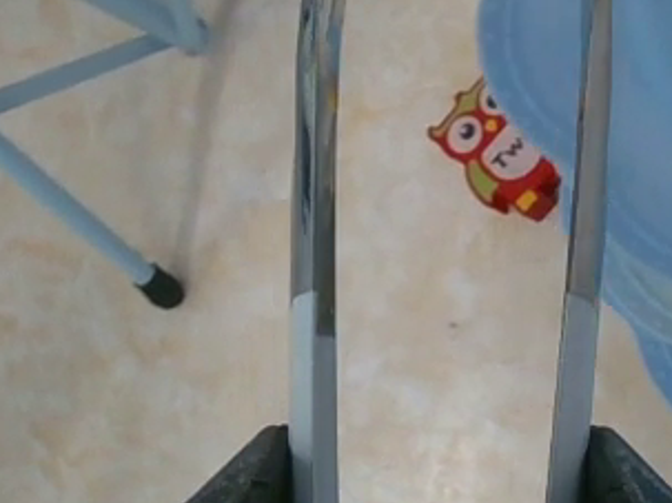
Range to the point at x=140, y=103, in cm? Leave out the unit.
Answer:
60.4
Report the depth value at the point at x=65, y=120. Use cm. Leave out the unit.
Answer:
64.0
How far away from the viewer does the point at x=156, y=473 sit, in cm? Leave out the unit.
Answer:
54.9
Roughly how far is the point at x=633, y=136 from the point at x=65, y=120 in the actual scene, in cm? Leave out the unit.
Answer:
49.6
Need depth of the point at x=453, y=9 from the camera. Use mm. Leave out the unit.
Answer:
487
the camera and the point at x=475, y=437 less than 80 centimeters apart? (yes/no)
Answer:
Yes.
